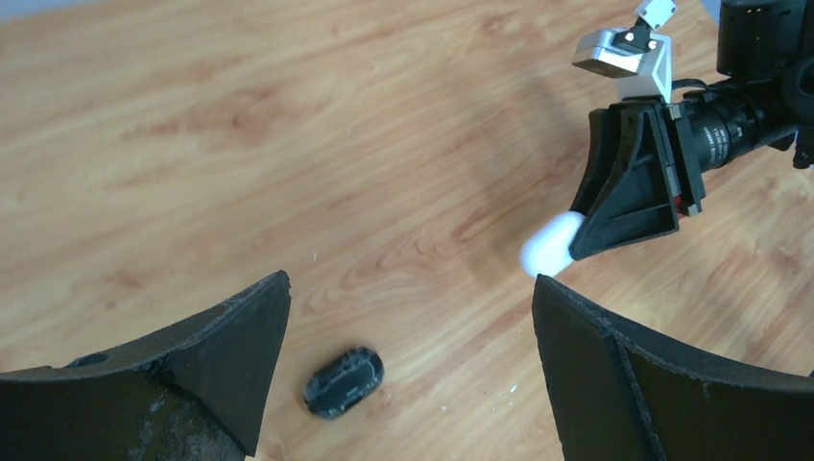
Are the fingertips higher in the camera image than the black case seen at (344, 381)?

yes

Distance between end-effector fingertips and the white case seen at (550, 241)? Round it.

22cm

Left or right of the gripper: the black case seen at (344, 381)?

left

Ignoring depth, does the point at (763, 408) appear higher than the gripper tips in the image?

no

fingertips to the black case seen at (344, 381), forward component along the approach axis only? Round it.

3cm

